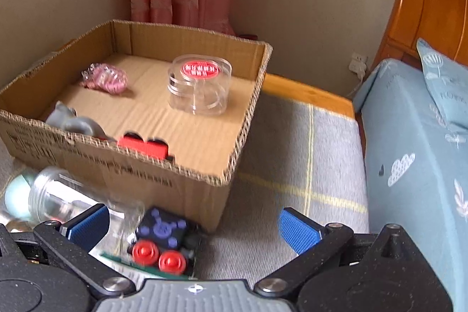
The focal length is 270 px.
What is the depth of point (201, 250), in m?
0.207
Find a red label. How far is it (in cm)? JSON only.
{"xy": [195, 69], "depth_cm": 29.7}
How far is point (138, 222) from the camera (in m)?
0.199
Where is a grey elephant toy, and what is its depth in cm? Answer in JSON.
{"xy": [63, 118], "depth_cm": 22.1}
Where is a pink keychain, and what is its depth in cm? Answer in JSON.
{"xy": [100, 76], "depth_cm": 30.9}
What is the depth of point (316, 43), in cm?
110.0
